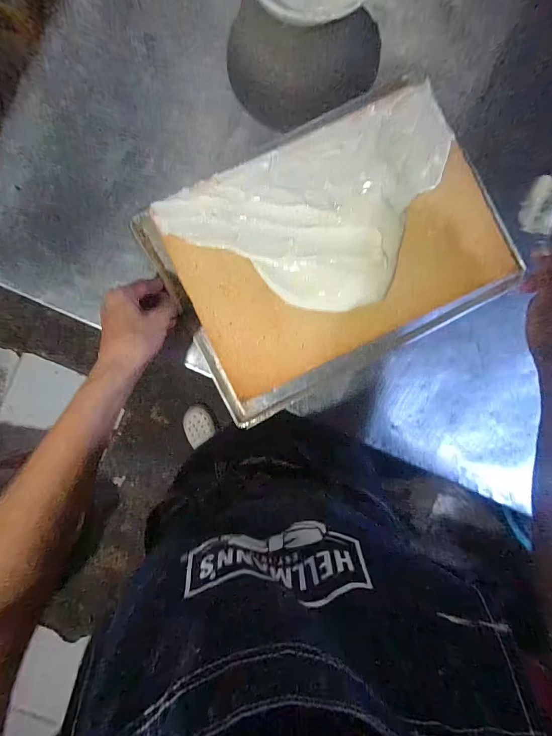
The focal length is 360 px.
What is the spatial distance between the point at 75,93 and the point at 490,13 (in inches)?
22.10

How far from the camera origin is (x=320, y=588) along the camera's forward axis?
237 millimetres

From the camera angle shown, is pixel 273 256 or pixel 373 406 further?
pixel 373 406

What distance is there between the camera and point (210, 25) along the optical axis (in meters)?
0.469

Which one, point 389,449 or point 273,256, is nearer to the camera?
point 273,256

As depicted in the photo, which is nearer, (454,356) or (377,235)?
(377,235)

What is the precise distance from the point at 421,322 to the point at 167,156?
0.405 m

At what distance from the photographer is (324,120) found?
473mm

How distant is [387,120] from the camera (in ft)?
1.505

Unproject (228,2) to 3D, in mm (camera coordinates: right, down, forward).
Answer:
(-61, -474, 467)

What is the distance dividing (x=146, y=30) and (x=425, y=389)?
598 mm

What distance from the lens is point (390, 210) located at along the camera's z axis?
46.0 centimetres

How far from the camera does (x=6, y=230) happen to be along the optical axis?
459 mm

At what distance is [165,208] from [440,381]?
0.437 m

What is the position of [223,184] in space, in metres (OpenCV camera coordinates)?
(-0.067, -0.234, 0.459)

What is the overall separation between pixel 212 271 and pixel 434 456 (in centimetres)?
40.4

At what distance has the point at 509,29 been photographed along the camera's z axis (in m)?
0.481

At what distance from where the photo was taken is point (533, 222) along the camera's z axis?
39.2 centimetres

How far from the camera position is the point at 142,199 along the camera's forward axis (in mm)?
480

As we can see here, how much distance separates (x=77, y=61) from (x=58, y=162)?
0.123 meters

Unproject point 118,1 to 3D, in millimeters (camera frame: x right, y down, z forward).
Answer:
(-196, -457, 449)
